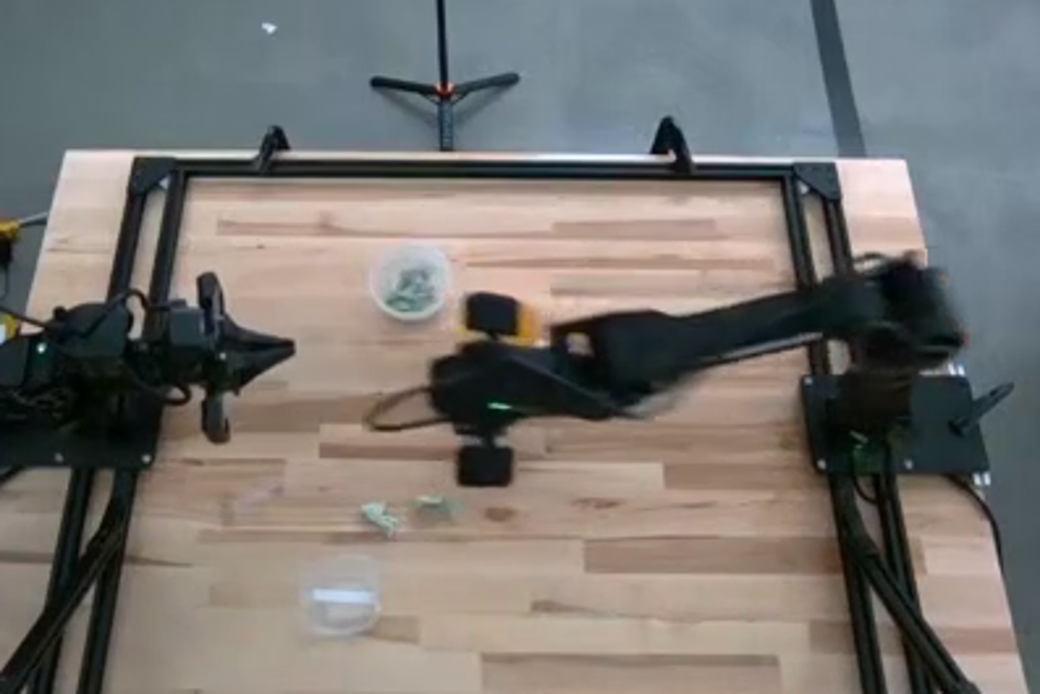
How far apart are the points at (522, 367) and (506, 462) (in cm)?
17.6
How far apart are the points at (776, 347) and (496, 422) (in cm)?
27.3
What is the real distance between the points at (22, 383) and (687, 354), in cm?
64.7
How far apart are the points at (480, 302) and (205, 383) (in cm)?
30.8
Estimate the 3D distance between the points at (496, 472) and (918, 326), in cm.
38.5
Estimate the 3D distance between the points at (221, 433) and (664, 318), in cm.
45.1
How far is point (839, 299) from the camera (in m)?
0.650
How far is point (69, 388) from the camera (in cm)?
82.3
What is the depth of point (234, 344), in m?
0.905
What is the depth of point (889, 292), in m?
0.695
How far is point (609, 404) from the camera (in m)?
0.674
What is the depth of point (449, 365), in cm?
75.2
